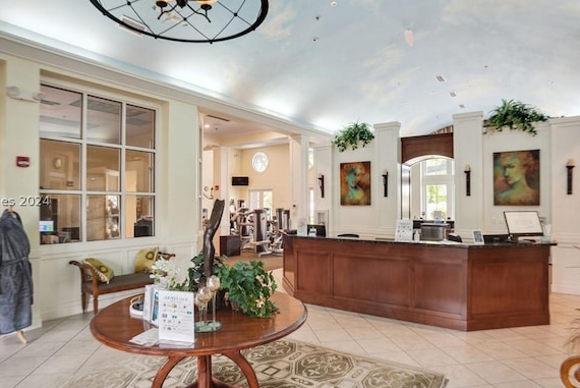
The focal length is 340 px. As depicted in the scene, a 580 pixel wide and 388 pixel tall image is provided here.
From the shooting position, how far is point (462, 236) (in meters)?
6.12

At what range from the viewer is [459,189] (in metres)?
6.19

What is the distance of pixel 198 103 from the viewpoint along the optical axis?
19.0 ft

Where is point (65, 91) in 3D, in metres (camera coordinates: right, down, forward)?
(-2.96, -1.35, 4.48)

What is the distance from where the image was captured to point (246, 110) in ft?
21.8

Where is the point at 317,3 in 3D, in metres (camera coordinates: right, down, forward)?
(0.39, -2.64, 4.77)

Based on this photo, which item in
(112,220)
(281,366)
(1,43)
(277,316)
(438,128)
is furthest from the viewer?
(438,128)

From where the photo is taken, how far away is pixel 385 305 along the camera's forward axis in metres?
4.32

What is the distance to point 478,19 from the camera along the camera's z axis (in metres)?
5.28

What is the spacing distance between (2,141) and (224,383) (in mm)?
3633

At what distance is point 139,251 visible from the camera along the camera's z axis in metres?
5.09

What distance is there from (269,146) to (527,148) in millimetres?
8295

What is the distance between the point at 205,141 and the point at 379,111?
5323mm

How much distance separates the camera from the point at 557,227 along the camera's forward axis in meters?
5.48

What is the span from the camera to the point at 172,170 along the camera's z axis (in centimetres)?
541

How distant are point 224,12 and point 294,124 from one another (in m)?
3.69

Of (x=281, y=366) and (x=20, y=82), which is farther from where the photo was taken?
(x=20, y=82)

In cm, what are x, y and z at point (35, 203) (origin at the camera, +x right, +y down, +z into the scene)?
(-299, 11, 396)

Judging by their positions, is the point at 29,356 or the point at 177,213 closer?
the point at 29,356

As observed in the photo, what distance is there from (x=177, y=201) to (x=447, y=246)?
399cm

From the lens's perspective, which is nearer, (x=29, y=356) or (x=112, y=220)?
(x=29, y=356)

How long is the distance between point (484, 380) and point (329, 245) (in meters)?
2.39

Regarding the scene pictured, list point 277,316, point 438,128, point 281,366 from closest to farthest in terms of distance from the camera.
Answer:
point 277,316
point 281,366
point 438,128
